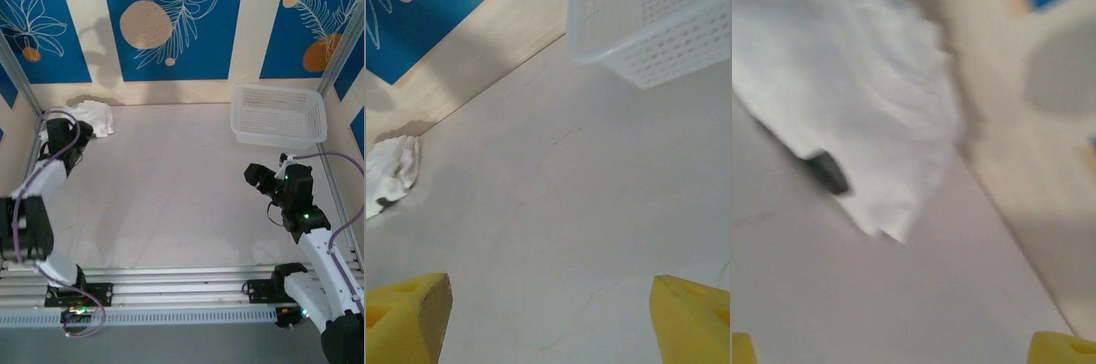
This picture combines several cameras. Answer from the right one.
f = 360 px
The in-plane displacement between the gripper axis and the t-shirt at <840, 89> amounts to 1.3 inches to the left and 1.7 inches up.
Looking down the gripper's axis, the fingertips are behind the small dark tag at <827, 172> by 6.6 inches.
The TCP must translate sideways to align with the small dark tag at <827, 172>, by 1.7 inches to the left.
The approach depth from the fingertips to the t-shirt at <840, 89> is about 7.5 inches.
